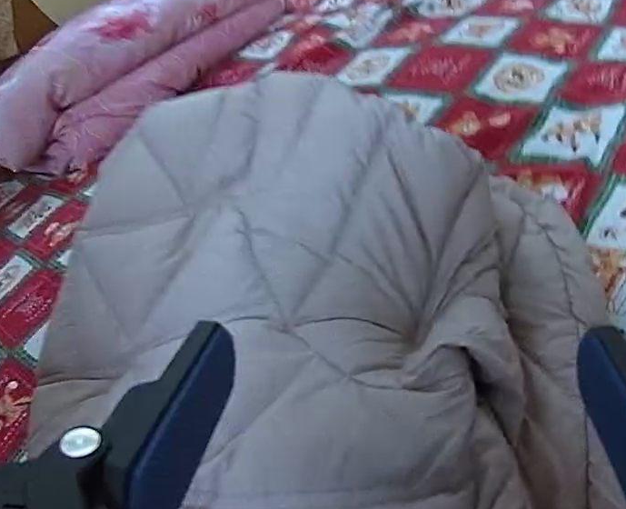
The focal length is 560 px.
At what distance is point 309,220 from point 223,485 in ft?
0.369

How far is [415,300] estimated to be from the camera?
20.9 centimetres

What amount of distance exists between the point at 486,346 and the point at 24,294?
0.505 metres

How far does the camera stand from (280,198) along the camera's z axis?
0.796 ft

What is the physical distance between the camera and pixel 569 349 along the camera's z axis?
19.0 cm

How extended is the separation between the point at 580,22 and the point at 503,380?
0.572 metres

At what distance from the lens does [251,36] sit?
88.5cm

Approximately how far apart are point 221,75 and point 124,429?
2.574ft

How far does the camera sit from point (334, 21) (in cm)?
82.0

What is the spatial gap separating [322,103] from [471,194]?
0.281ft

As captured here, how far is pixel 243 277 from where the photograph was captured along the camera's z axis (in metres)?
0.231

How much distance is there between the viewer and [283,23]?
2.999ft

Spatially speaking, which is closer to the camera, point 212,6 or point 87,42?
point 87,42

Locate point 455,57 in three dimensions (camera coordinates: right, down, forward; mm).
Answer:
(159, -222, 584)

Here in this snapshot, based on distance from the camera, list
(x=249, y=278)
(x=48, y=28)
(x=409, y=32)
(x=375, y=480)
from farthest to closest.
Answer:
1. (x=48, y=28)
2. (x=409, y=32)
3. (x=249, y=278)
4. (x=375, y=480)

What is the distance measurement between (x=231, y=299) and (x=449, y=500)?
0.396 feet

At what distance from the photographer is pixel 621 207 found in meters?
0.343

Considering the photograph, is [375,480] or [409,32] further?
[409,32]

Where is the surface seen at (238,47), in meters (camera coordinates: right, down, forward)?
(-0.130, -0.334, 0.865)

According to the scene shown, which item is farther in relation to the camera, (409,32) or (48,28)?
(48,28)

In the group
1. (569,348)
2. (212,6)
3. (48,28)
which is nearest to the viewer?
(569,348)

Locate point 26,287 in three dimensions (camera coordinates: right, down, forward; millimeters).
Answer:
(-304, 42, 534)

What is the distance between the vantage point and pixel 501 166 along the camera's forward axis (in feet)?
1.406
